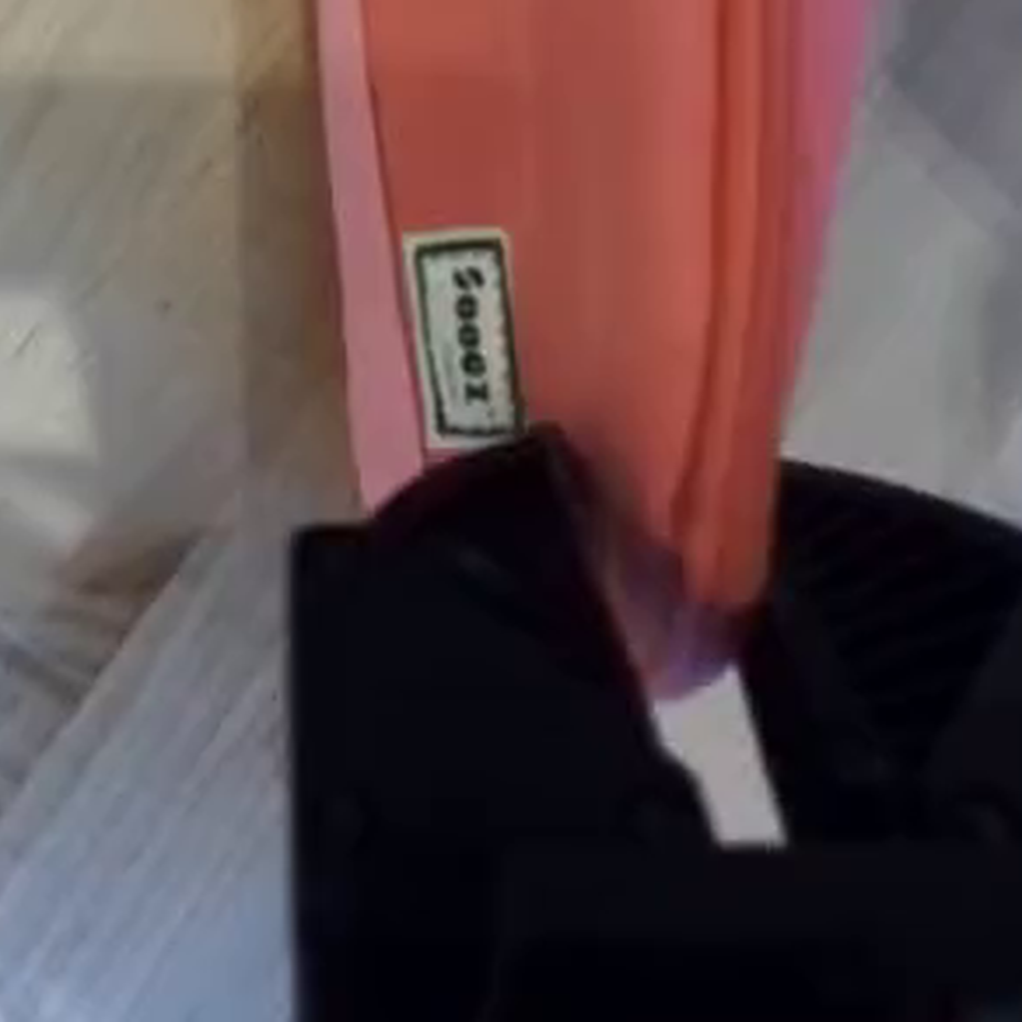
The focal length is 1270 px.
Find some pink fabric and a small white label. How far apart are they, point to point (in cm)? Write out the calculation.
Pink fabric: pixel (575, 78), depth ≈ 18.7 cm
Small white label: pixel (456, 337), depth ≈ 20.6 cm
Difference across the image ≈ 4.0 cm
Depth difference = 20.6 − 18.7 = 1.9 cm
Straight-line distance = √(difference across the image² + depth difference²) = √(4.0² + 1.9²) = 4.4 cm
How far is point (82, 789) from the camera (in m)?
0.239
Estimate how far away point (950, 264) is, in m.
0.282
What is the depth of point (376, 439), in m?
0.213
